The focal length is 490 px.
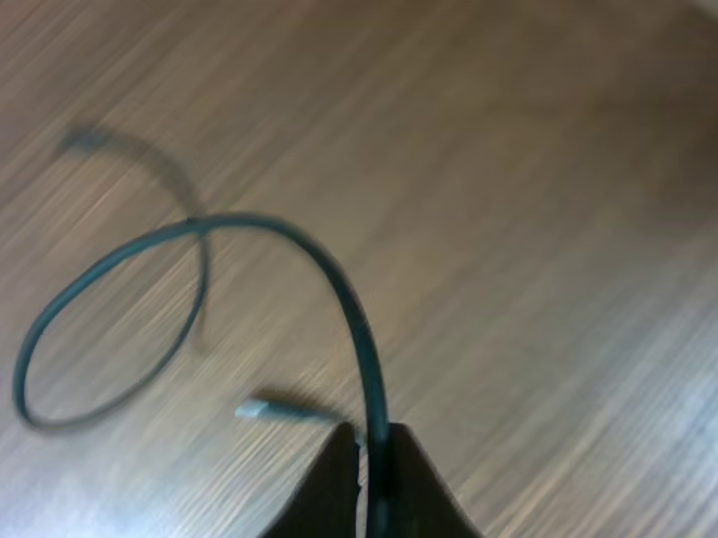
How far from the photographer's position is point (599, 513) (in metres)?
0.268

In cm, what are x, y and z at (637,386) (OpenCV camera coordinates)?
(16.2, 6.8, 27.6)

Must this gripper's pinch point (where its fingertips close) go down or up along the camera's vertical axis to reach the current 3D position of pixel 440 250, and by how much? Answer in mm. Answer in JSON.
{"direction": "up", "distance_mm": 46}

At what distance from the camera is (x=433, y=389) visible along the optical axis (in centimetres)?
28.9

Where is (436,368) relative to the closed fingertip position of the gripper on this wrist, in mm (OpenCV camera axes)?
(44, 25, 196)

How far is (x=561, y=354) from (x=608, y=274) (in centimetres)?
5.7

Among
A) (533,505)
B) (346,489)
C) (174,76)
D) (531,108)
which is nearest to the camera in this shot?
(346,489)

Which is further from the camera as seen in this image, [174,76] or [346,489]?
[174,76]

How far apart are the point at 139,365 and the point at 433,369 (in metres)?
0.186

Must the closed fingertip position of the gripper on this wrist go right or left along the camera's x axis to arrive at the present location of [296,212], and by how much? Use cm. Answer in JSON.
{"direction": "left", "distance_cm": 4.3}

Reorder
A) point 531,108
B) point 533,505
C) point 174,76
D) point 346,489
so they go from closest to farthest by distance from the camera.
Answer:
point 346,489 < point 533,505 < point 531,108 < point 174,76

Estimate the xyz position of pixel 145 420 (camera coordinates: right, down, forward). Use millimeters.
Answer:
(-133, 95, 307)

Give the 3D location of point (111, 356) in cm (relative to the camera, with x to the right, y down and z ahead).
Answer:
(-15.9, 5.6, 31.7)

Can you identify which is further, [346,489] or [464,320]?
[464,320]

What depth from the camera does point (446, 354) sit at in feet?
0.956

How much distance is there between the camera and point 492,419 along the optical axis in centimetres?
28.2

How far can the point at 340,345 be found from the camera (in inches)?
11.80

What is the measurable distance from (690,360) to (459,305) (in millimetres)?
136

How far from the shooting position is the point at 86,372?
0.317 m

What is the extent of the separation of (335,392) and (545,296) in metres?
0.140

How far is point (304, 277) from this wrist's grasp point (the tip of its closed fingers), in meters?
0.220

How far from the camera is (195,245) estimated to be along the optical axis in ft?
1.056

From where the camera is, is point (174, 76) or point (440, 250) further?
point (174, 76)

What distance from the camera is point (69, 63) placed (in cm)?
35.6

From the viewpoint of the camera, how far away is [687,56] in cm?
30.3

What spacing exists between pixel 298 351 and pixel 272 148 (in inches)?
5.34

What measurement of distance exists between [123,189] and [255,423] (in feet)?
0.597
